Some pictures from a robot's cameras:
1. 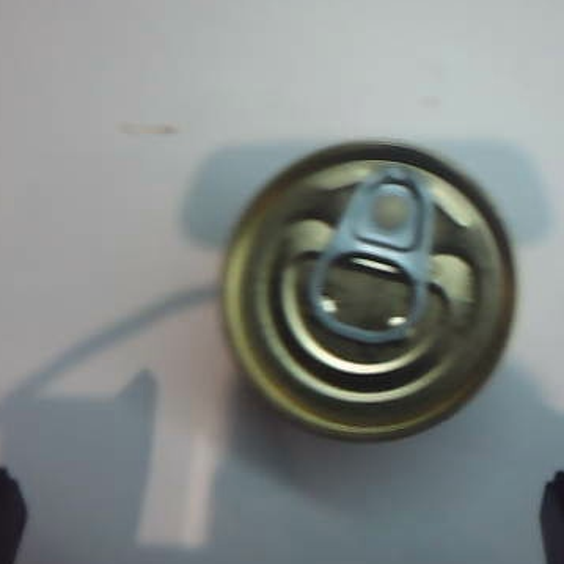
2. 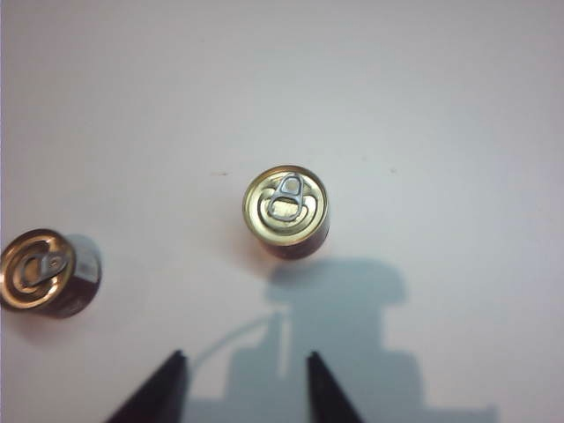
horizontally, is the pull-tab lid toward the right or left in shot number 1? Right
